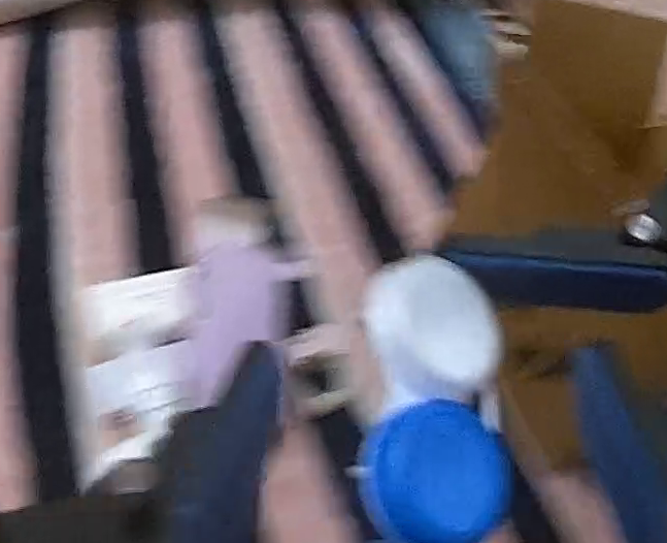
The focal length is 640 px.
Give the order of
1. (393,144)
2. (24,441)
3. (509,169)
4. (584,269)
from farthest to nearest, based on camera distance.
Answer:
1. (393,144)
2. (509,169)
3. (24,441)
4. (584,269)

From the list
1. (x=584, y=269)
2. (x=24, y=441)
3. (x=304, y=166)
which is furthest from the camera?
(x=304, y=166)

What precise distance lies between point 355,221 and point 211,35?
0.205 meters

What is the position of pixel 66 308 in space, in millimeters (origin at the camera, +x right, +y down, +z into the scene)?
(-136, 22, 302)

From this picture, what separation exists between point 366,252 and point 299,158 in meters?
0.082

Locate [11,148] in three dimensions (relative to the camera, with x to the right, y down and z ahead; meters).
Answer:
(-0.201, -0.068, 0.350)

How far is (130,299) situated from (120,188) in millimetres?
89

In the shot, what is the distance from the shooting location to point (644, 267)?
135 mm

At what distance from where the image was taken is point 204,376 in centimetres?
27.0

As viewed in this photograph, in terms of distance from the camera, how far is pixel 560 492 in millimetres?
307

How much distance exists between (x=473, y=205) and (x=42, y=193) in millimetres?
245

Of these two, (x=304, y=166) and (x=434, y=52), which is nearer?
(x=304, y=166)

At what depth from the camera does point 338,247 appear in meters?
0.374

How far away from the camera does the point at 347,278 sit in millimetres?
362

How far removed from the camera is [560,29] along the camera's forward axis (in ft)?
0.946

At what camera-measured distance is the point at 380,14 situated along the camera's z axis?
0.554 meters

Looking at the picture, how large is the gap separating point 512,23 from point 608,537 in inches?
20.14

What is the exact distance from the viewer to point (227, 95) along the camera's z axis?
43.2 centimetres

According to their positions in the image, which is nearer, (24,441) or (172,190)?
(24,441)

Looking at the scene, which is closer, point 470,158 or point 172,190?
point 172,190

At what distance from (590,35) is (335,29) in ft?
0.896

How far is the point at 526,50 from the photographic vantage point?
0.940 feet

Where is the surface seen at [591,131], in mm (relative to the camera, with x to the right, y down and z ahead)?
(150, -80, 341)
